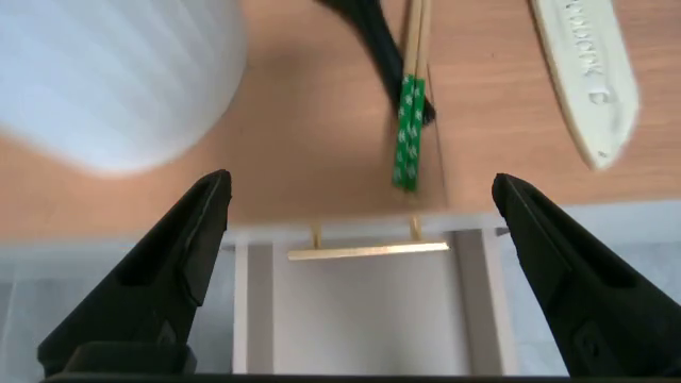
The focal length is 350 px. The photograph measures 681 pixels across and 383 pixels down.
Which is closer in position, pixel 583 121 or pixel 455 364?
pixel 583 121

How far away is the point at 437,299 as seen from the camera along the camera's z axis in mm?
565

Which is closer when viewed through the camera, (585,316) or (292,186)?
(585,316)

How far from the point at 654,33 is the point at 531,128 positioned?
0.375 feet

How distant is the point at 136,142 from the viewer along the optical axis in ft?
0.624

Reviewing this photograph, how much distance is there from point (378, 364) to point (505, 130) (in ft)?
1.526

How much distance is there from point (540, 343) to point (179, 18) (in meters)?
1.009

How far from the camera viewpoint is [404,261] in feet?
1.909

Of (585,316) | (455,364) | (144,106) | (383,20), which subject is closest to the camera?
(585,316)

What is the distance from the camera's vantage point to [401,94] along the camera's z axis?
8.38 inches

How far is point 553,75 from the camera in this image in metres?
0.222

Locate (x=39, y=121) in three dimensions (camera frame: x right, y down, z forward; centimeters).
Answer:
(-12.8, -2.9, 14.8)

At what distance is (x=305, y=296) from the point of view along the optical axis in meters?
0.582

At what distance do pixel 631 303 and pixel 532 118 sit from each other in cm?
17.4

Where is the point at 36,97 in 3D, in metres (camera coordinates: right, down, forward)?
(-0.114, -0.035, 0.131)

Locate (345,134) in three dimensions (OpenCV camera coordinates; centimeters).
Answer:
(0.4, -3.5, 22.3)

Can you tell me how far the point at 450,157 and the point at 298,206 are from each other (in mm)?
98

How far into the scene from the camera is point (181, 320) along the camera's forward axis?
86 mm

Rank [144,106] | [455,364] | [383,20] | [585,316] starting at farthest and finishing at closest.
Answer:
[455,364] > [383,20] > [144,106] > [585,316]

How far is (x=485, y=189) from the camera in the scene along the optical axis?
0.682 feet

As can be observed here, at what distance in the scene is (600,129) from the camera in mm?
207

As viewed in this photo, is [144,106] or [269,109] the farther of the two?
[269,109]

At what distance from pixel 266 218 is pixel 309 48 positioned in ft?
0.405
